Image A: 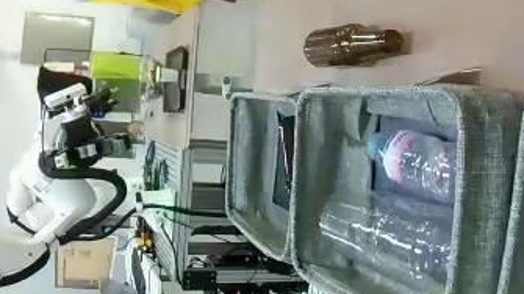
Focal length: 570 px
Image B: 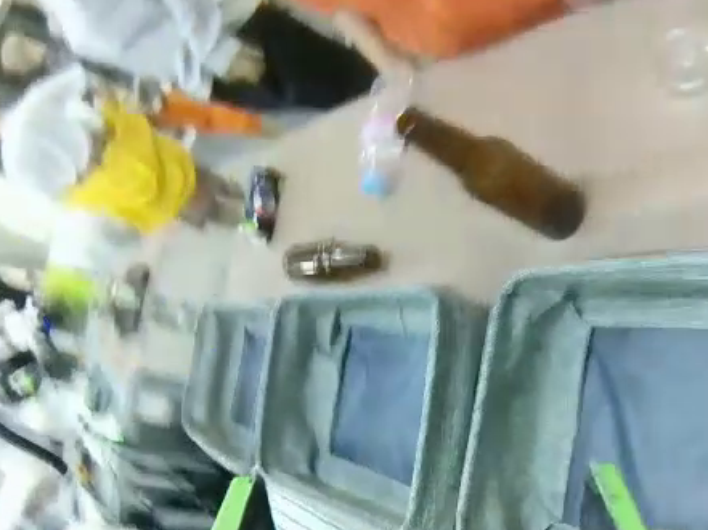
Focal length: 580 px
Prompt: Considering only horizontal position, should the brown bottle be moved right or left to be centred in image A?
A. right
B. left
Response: B

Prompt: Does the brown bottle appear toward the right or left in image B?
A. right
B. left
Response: A

